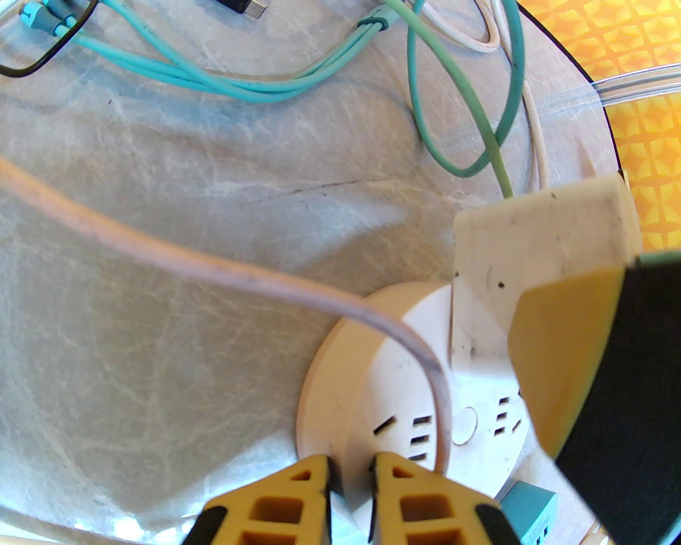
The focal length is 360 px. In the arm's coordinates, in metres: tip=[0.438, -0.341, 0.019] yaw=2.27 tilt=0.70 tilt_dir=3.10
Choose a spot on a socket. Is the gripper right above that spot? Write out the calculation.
Socket: pixel (393, 382)
Where the gripper would land: (312, 442)
Error right in the image ≈ 0.016 m
Error up in the image ≈ 0.021 m
Image right, in the arm's axes = (cos(yaw), sin(yaw)) = (cos(2.27), sin(2.27)) = (-0.644, 0.765)
Image up, in the arm's axes = (-sin(yaw), cos(yaw)) = (-0.765, -0.644)
Move = error right · image right + error up · image up = 0.016 · (-0.644, 0.765) + 0.021 · (-0.765, -0.644) = (-0.026, -0.001) m
Goal = tip + move = (0.438, -0.341) + (-0.026, -0.001) = (0.412, -0.342) m
Distance to move = √((-0.026)² + (-0.001)²) = 0.026 m
Lined up (within 0.02 m)? 0.026 ≥ 0.02, so no
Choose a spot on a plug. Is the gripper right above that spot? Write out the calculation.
Plug: pixel (532, 245)
Where the gripper would land: (312, 442)
Error right in the image ≈ 0.035 m
Error up in the image ≈ 0.056 m
Image right, in the arm's axes = (cos(yaw), sin(yaw)) = (cos(2.27), sin(2.27)) = (-0.644, 0.765)
Image up, in the arm's axes = (-sin(yaw), cos(yaw)) = (-0.765, -0.644)
Move = error right · image right + error up · image up = 0.035 · (-0.644, 0.765) + 0.056 · (-0.765, -0.644) = (-0.065, -0.009) m
Goal = tip + move = (0.438, -0.341) + (-0.065, -0.009) = (0.373, -0.350) m
Distance to move = √((-0.065)² + (-0.009)²) = 0.066 m
Lined up (within 0.02 m)? 0.066 ≥ 0.02, so no
